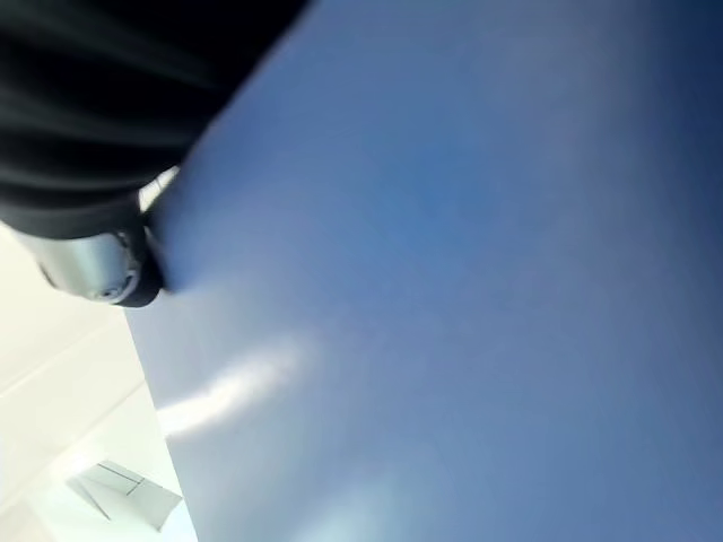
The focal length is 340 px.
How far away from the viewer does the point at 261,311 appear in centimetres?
7.3

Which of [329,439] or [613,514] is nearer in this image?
[613,514]

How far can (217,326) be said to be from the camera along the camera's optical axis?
0.082 m

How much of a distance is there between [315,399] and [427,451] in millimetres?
24

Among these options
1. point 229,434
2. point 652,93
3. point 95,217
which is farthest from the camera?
point 229,434

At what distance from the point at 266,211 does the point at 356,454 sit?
53 mm

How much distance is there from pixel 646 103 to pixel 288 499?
0.333ft

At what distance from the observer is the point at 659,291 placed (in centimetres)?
4.2

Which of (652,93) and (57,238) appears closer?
(652,93)

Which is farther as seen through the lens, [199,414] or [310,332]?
[199,414]

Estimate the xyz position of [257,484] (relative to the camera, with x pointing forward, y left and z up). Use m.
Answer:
(0.093, 0.026, -0.055)

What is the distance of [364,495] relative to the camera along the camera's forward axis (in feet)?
0.239

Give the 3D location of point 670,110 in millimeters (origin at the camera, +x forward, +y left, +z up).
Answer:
(36, -34, 19)

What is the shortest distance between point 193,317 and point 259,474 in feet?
0.147

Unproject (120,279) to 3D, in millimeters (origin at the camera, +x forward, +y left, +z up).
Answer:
(82, 55, 1)

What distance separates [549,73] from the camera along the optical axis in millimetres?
41

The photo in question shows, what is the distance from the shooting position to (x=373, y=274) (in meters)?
0.057

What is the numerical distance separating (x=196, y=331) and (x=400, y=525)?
0.065 meters

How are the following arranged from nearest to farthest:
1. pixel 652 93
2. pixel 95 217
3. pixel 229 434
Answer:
pixel 652 93 → pixel 95 217 → pixel 229 434

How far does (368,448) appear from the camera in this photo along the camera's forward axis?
69 millimetres

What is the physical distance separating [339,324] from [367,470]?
3.2 cm

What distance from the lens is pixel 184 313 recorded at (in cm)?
8.8

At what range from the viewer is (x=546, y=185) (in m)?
0.048
